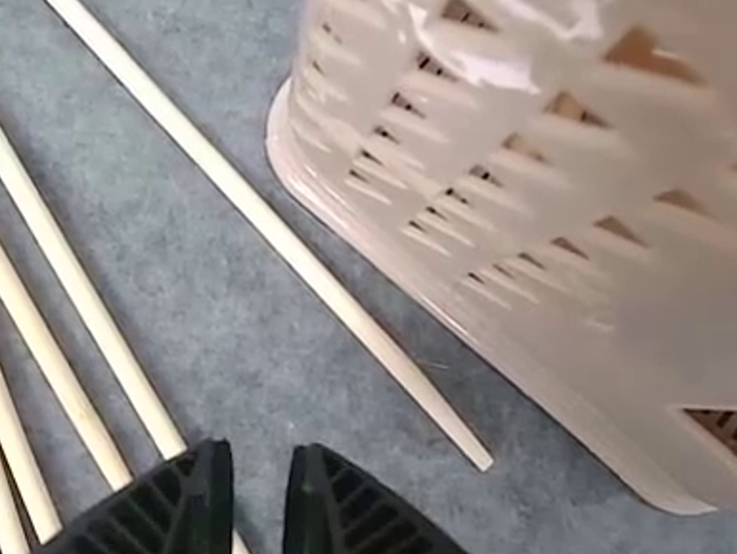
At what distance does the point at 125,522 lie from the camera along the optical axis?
108 mm

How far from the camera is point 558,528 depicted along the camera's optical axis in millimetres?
210

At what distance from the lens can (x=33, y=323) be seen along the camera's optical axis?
0.637 feet

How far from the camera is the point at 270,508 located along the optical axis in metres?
0.200

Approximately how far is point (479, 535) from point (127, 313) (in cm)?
9.8

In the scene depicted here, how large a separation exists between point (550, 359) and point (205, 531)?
0.088m

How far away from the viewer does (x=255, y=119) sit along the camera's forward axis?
211 mm

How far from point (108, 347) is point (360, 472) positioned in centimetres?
9.4

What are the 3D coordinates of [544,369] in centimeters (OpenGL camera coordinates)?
(3.7, -1.9, -18.6)

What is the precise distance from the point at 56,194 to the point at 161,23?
0.159 feet

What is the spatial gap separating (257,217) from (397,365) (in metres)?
0.048

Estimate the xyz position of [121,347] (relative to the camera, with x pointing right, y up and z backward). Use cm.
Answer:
(-5.7, -1.6, -19.7)

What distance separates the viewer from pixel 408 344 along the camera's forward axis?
20.9 cm

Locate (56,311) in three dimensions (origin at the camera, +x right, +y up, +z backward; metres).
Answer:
(-0.073, -0.008, -0.198)

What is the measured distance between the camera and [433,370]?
210mm

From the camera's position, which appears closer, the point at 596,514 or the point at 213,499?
the point at 213,499

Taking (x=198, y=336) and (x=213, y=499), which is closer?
(x=213, y=499)

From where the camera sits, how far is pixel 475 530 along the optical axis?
8.14 inches

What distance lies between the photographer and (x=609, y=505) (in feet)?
0.696

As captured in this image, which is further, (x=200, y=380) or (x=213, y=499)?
(x=200, y=380)
